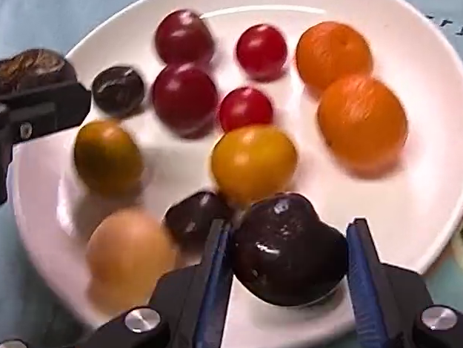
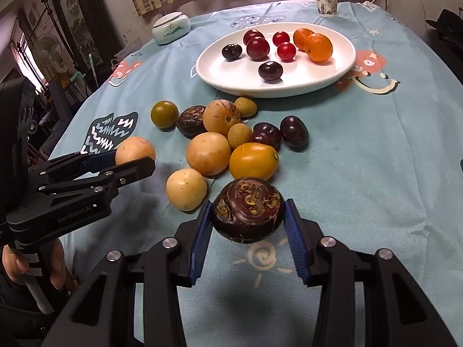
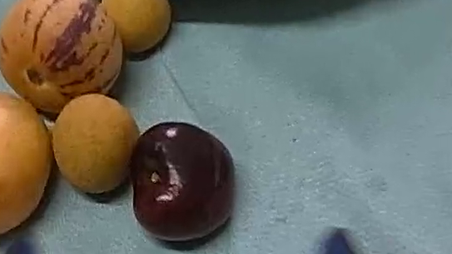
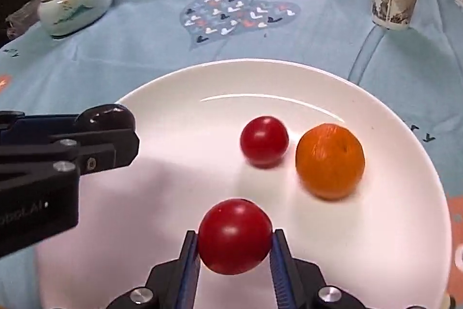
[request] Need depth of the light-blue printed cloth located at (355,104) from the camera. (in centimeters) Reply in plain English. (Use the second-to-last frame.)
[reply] The light-blue printed cloth located at (355,104) sits 16.4 cm from the camera.
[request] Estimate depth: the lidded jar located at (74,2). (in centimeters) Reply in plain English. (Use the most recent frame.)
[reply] The camera depth at the lidded jar located at (74,2) is 36.6 cm.
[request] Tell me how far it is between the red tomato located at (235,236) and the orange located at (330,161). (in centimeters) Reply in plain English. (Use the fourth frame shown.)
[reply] From the red tomato located at (235,236) to the orange located at (330,161) it is 8.1 cm.
